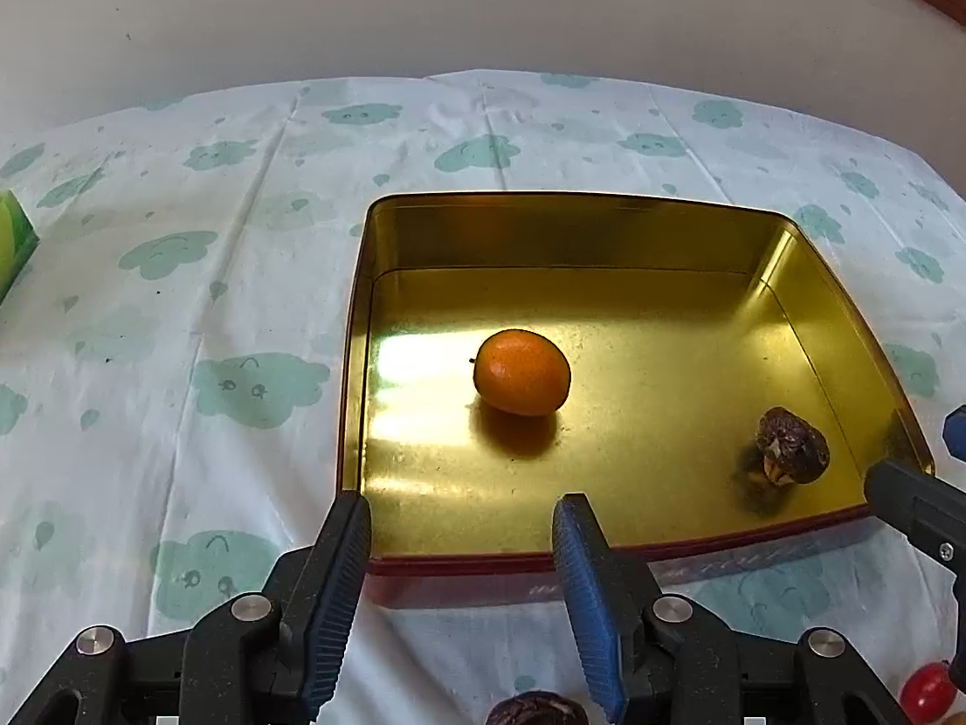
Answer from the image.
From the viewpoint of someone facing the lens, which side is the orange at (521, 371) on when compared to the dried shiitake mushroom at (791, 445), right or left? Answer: right
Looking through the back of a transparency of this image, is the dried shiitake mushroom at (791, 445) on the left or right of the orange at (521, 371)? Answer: left
